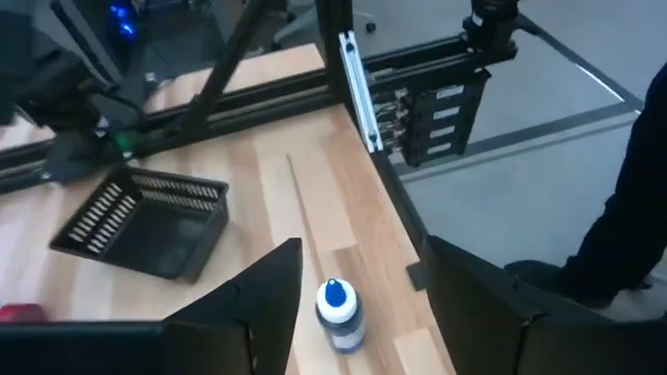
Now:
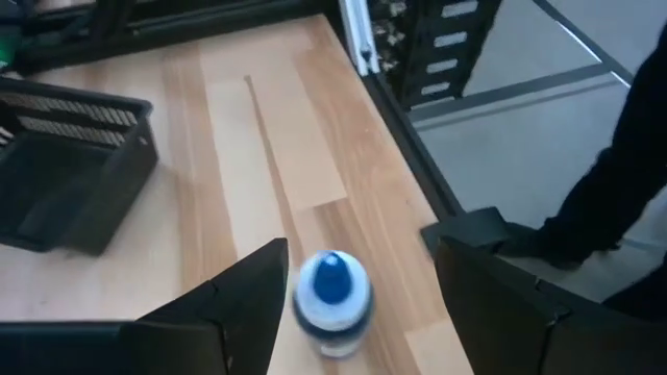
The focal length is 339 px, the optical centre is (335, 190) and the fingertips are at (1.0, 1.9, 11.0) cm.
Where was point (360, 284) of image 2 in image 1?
[351, 294]
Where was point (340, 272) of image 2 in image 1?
[339, 288]
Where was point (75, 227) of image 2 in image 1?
[189, 265]
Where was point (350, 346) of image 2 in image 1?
[352, 339]
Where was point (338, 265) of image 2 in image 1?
[337, 284]
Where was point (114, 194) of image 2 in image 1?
[206, 243]
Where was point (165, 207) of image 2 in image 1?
[233, 251]
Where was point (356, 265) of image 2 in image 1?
[349, 285]
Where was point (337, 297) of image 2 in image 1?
[338, 303]
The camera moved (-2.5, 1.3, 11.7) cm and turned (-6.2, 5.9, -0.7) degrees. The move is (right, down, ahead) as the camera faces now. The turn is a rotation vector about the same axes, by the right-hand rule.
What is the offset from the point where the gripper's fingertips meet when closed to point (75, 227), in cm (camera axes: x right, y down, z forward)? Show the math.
Same point in image 1: (189, 265)
Lens distortion: small
Corrected for the turn = (189, 265) rotated by (6.2, -5.9, 0.7) degrees = (148, 228)
Parallax in x = 148 - 75 = 73 px
Pixels from centre = 148 - 335 = -187 px
Depth = (focal length × move right - pixels from centre × move ahead) / parallax = (339 × (-2.5) - (-187) × 11.7) / 73 = (-847.5 - (-2187.9)) / 73 = 1340.4 / 73 = 18.4 cm
Right of the camera ≈ -14.3 cm
Down from the camera ≈ 2.0 cm
From the fingertips = (right, down, depth) - fingertips = (-14.3, 2.0, 18.4) - (1.0, 1.9, 11.0) = (-15.3, 0.1, 7.4) cm
If I closed now, would that point be between the fingertips? no
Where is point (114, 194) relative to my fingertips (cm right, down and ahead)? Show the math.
Same point in image 1: (206, 243)
Lens distortion: small
Corrected for the turn = (206, 243) rotated by (6.2, -5.9, 0.7) degrees = (165, 206)
Parallax in x = 165 - 114 = 51 px
Pixels from centre = 165 - 335 = -170 px
Depth = (focal length × move right - pixels from centre × move ahead) / parallax = (339 × (-2.5) - (-170) × 11.7) / 51 = (-847.5 - (-1989)) / 51 = 1141.5 / 51 = 22.4 cm
Right of the camera ≈ -14.8 cm
Down from the camera ≈ 0.2 cm
From the fingertips = (right, down, depth) - fingertips = (-14.8, 0.2, 22.4) - (1.0, 1.9, 11.0) = (-15.8, -1.7, 11.4) cm
If I closed now, would that point be between the fingertips? no
